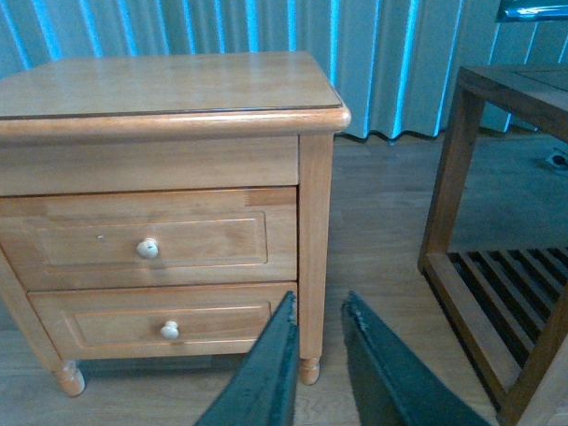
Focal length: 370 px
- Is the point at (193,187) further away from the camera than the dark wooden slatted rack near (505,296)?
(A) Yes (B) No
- B
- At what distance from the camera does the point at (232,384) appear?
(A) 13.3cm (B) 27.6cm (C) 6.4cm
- C
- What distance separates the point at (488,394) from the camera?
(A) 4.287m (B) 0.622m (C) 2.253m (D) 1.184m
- B
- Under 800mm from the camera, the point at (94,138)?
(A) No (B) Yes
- B
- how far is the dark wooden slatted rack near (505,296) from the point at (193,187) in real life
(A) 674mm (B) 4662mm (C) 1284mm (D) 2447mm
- A
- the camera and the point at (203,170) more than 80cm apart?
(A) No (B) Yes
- A
